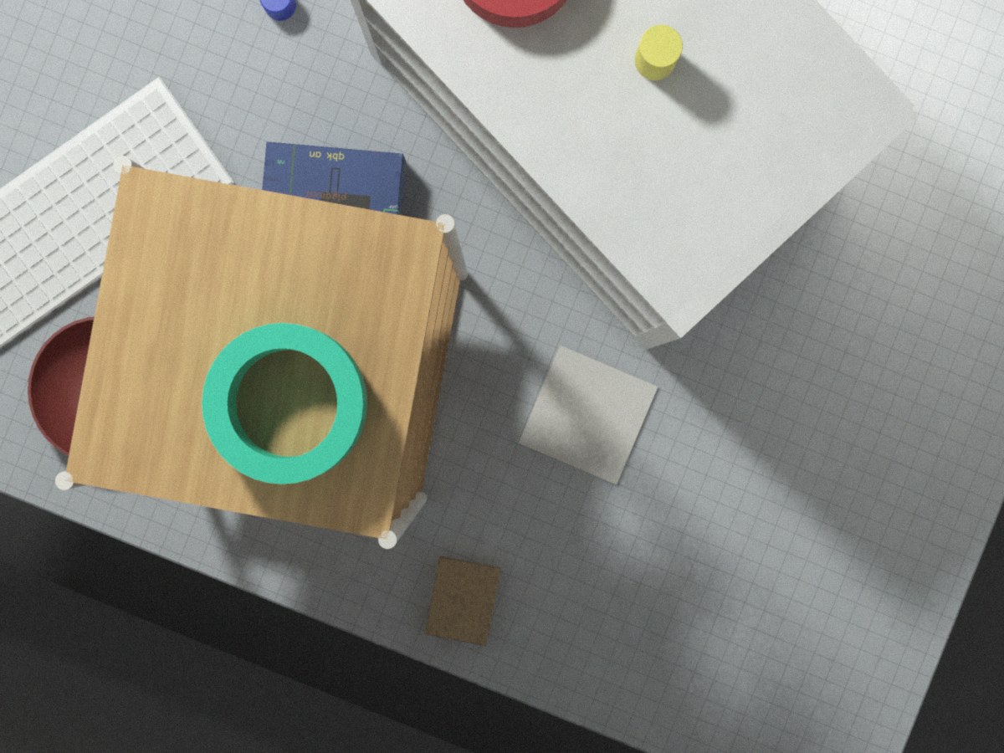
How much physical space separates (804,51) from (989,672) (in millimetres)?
1564

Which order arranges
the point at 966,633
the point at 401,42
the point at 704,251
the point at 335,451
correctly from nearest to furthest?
the point at 335,451, the point at 704,251, the point at 401,42, the point at 966,633

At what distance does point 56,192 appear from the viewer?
2077mm

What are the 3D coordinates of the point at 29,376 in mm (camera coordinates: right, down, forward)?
(-464, 0, 2044)

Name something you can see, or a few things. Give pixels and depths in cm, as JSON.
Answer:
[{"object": "cylinder", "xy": [658, 52], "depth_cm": 161.4}, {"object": "box", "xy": [336, 175], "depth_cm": 202.5}]

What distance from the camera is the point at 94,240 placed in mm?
2077

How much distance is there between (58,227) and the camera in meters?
2.08

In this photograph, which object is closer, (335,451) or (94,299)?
(335,451)

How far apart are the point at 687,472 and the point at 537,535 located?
163 mm

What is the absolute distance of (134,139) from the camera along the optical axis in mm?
2078

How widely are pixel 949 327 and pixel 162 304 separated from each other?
0.92 m

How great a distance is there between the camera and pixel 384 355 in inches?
58.36

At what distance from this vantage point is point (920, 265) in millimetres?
2094

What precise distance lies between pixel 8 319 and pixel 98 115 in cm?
22.3

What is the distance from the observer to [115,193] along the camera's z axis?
2.08 metres

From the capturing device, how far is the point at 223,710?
8.498 ft

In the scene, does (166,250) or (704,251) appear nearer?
(166,250)

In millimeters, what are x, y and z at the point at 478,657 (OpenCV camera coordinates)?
(-23, 282, 2090)
